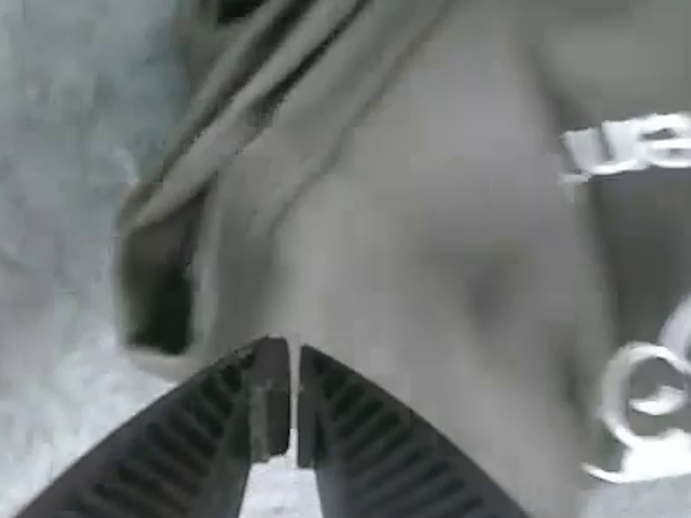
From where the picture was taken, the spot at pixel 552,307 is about 19.5 cm away.
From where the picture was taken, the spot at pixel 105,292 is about 20.4 cm away.
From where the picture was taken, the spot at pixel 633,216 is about 18.7 cm away.
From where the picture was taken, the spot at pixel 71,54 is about 17.3 cm away.
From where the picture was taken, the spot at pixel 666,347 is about 20.2 cm away.
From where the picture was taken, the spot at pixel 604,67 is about 17.0 cm away.
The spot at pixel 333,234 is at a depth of 18.6 cm.
